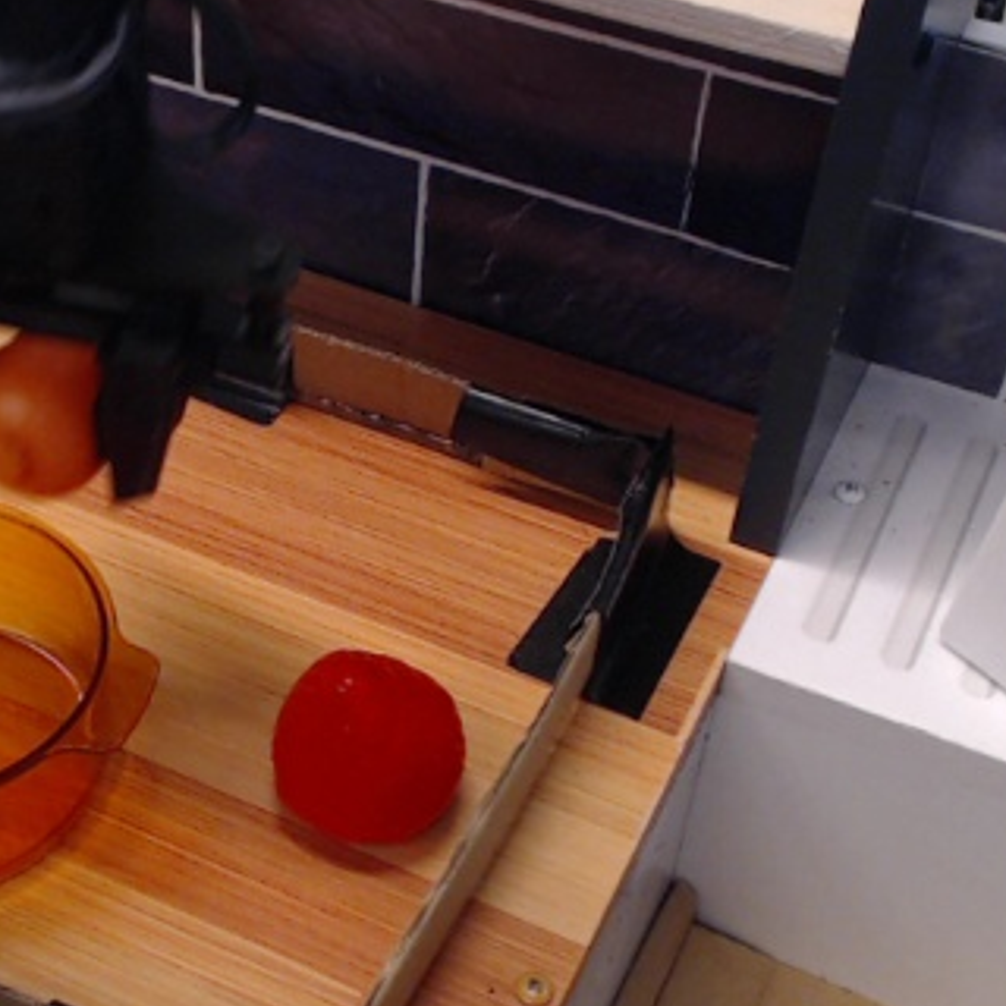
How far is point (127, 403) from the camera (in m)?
0.367
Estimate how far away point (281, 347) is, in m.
0.363
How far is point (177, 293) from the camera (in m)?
0.347
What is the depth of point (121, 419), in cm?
37.2
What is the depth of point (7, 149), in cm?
32.3
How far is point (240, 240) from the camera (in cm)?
35.2
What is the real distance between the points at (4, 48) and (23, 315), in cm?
7.5
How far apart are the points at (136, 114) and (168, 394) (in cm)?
5.3
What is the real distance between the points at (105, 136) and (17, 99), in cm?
3.5
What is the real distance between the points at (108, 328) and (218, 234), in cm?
2.9
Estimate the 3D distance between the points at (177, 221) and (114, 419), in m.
0.042
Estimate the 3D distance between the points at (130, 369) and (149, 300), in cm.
1.3
